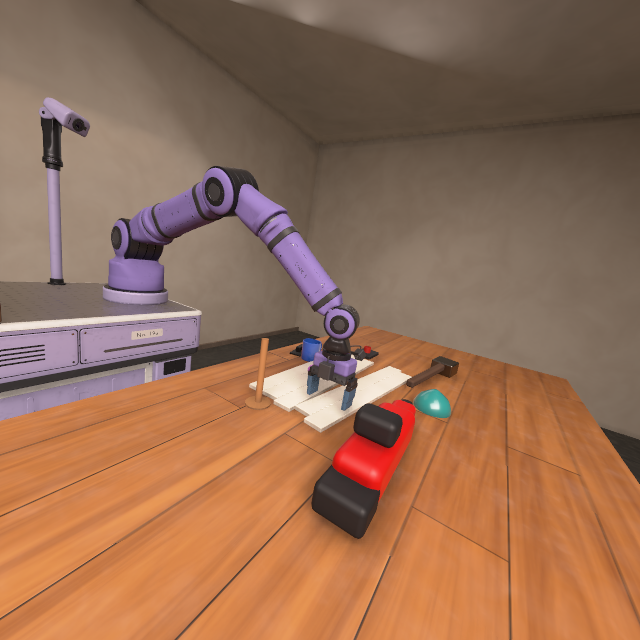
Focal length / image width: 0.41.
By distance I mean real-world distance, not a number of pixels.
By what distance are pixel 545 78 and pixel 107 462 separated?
3.522 metres

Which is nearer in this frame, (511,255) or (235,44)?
(235,44)

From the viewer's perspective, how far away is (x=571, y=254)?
281.0 centimetres

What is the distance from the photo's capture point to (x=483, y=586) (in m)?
0.341

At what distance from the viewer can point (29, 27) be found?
173.4 cm

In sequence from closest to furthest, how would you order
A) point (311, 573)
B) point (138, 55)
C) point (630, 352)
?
point (311, 573), point (138, 55), point (630, 352)

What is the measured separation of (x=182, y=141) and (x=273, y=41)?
1.127m

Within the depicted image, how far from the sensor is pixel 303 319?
4.672 meters

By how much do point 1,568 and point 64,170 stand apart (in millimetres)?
2625

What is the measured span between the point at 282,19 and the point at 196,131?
1.165m

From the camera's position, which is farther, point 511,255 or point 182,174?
point 511,255

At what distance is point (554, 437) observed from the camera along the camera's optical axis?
0.730 meters

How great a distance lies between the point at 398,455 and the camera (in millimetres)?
482

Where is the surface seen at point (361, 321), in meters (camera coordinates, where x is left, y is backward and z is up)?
(-0.601, -4.108, -0.022)

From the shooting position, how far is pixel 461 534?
0.407 m

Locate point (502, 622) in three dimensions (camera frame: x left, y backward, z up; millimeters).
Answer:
(-197, -307, -327)

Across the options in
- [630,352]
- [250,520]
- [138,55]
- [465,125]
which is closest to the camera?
[250,520]

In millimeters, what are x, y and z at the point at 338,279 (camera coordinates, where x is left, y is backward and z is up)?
(-277, -4252, 607)

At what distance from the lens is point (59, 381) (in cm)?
70.0

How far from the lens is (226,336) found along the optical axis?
11.791 ft

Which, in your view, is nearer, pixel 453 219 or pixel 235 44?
pixel 235 44

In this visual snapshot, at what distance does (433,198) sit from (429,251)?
2.064ft

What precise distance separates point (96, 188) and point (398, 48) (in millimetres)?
2559
